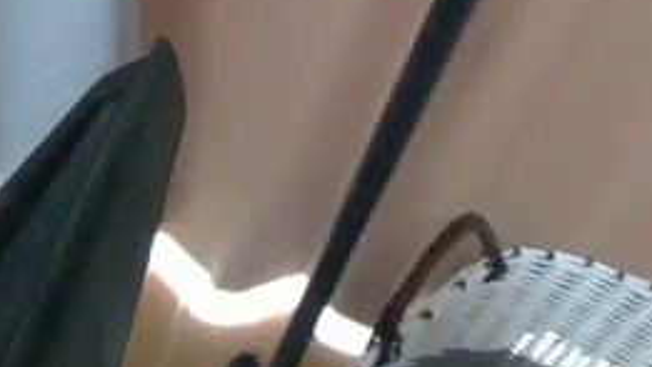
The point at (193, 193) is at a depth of 37 inches.
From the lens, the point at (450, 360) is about 30 inches away.
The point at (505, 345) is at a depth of 30 inches.
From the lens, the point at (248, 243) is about 40 inches away.
